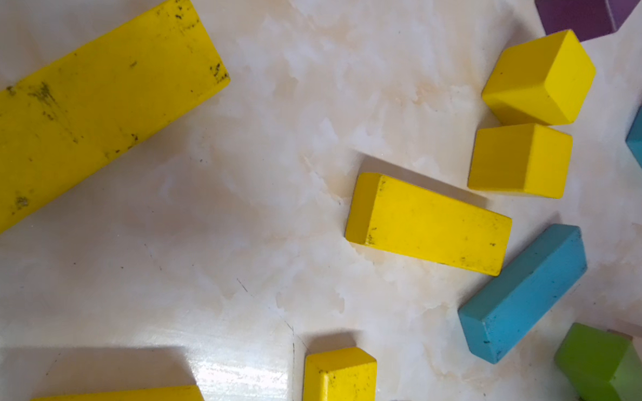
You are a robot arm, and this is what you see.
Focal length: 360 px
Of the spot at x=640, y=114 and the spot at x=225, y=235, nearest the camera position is the spot at x=225, y=235.
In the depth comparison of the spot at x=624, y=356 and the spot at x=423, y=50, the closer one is the spot at x=423, y=50.
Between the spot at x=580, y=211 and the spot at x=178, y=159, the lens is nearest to the spot at x=178, y=159.
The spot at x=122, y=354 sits 11.8 cm from the camera.
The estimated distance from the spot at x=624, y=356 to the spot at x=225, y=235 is 25.7 cm.
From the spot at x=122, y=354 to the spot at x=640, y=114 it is 35.4 cm.
